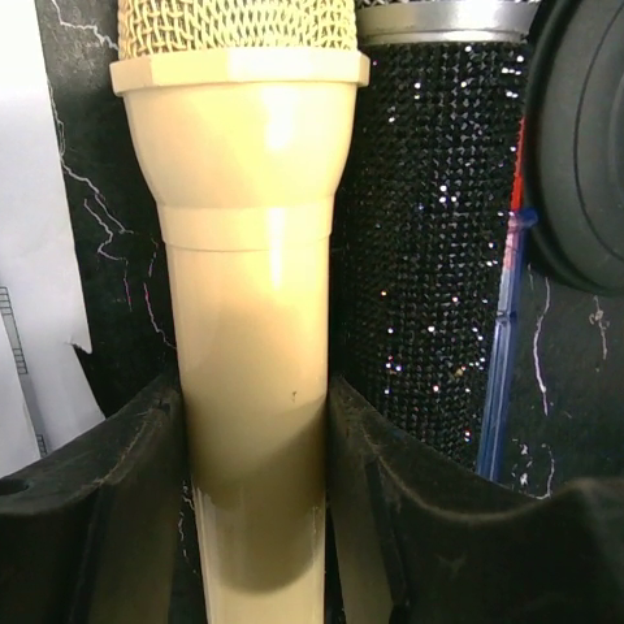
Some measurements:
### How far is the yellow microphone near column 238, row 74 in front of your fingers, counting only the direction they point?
Roughly 0.2 in.

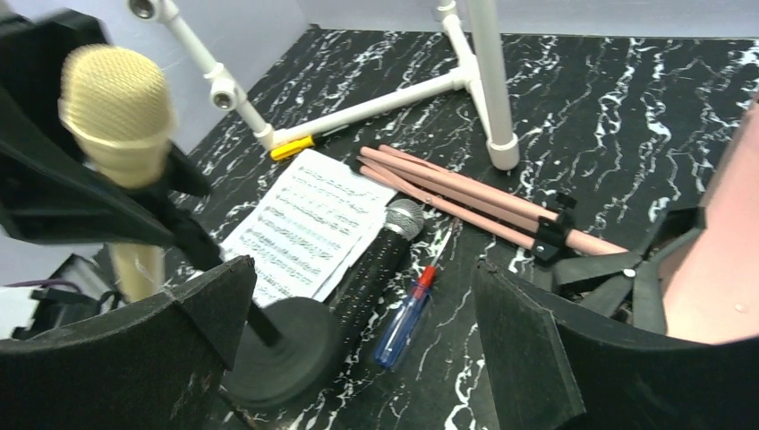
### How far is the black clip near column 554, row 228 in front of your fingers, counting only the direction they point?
Roughly 6.3 in.

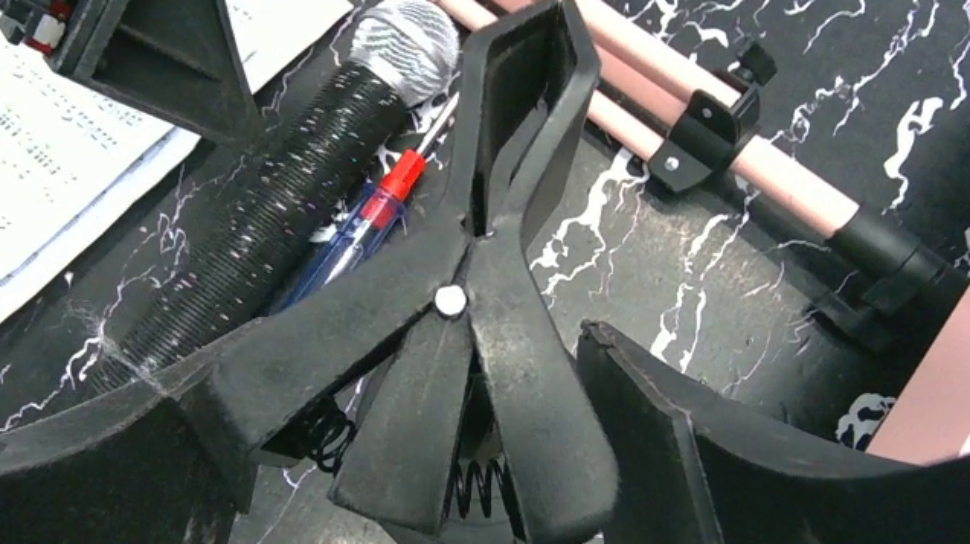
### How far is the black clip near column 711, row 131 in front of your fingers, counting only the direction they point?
Roughly 5.7 in.

